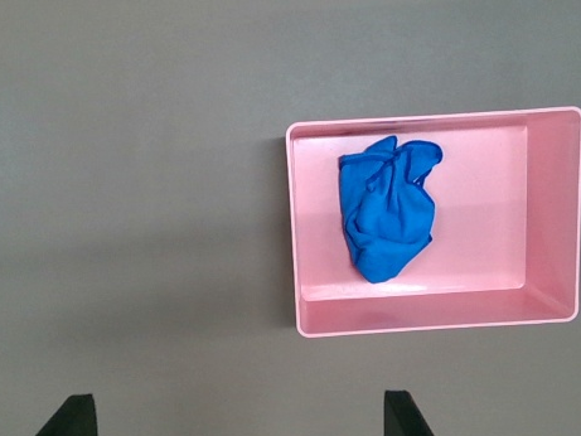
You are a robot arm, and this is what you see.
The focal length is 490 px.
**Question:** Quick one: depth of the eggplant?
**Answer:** Not in the image.

**Question:** Do you have the rag in sight?
**Answer:** Yes.

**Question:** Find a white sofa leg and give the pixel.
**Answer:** No white sofa leg in view.

**Question:** The pink bin at (427, 313) is less than 20 centimeters from camera, true?
**Answer:** No.

**Question:** I'd like to know the distance between pixel (217, 166) and pixel (211, 134).
**Answer:** About 4.2 centimeters.

